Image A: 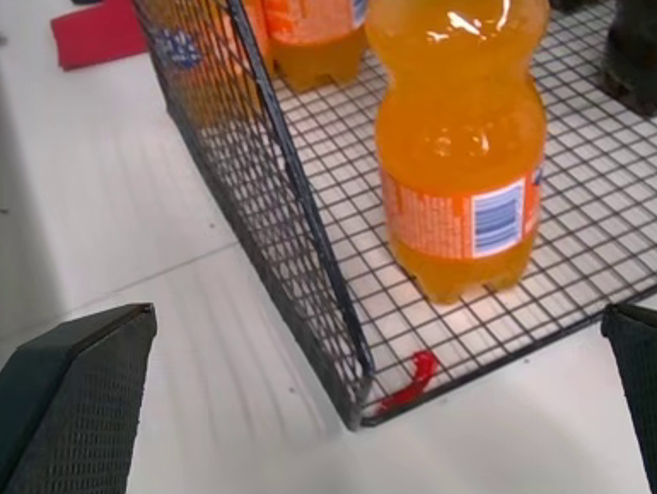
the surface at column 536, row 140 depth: 239 mm
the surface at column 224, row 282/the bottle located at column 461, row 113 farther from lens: the surface at column 224, row 282
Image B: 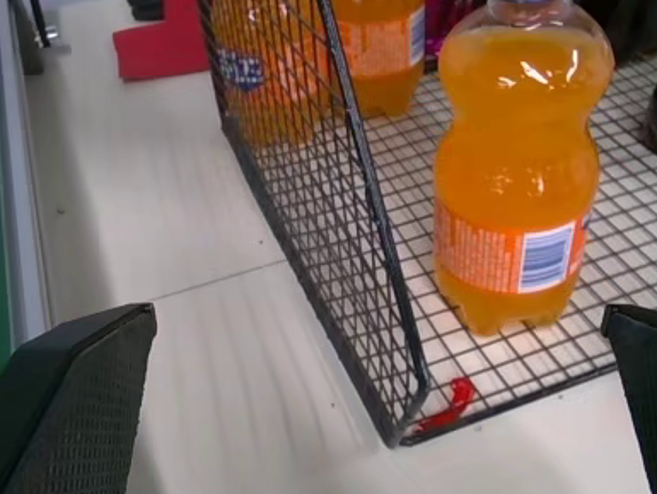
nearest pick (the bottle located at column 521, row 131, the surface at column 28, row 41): the bottle located at column 521, row 131
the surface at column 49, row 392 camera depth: 69 mm
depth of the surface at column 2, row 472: 59 mm
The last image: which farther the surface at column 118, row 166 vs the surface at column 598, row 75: the surface at column 118, row 166
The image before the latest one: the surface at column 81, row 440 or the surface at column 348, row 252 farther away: the surface at column 348, row 252
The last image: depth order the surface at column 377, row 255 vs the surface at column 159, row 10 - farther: the surface at column 159, row 10
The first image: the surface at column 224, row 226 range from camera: 340 mm
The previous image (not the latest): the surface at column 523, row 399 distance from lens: 252 mm
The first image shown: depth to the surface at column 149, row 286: 317 mm
